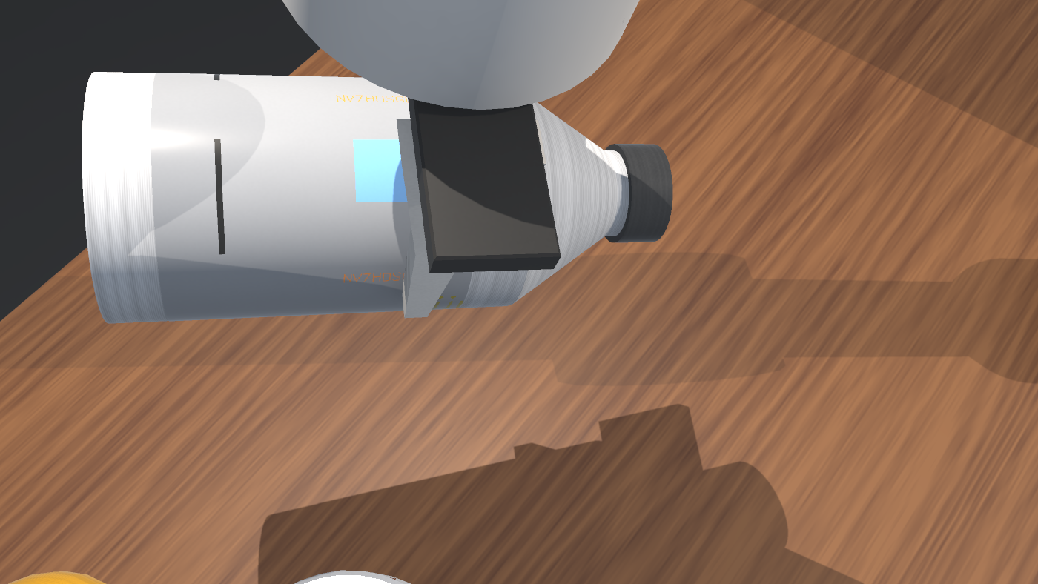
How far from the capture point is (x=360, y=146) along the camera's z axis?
0.238 metres

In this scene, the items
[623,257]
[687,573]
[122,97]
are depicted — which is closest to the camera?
[122,97]

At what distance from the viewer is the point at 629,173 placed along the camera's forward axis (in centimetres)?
27.7

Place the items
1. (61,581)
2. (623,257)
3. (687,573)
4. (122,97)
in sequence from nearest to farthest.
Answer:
1. (122,97)
2. (61,581)
3. (687,573)
4. (623,257)

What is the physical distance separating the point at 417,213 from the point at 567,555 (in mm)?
279

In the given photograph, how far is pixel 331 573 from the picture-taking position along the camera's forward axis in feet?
1.050

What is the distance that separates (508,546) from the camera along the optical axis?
0.438 meters

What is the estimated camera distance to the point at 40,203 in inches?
51.95

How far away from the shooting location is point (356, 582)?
31.7cm

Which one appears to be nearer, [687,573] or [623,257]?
[687,573]

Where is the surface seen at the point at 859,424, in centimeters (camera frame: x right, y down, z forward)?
(16.5, 6.4, 46.1)

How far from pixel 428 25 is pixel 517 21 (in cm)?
1.5

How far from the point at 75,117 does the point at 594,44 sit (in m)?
1.406

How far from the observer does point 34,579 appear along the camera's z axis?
38.2 cm

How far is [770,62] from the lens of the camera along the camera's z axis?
576 mm

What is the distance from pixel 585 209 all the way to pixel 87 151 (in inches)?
5.02

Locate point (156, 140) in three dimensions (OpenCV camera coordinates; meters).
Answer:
(-0.086, -0.036, 0.225)

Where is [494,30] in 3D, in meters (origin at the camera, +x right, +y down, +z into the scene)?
(-0.004, -0.043, 0.156)

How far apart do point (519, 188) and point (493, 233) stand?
0.011 metres

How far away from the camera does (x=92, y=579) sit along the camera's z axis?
395 millimetres

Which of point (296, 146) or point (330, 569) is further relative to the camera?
point (330, 569)

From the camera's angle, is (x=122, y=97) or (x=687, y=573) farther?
(x=687, y=573)

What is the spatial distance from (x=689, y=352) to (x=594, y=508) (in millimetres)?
95
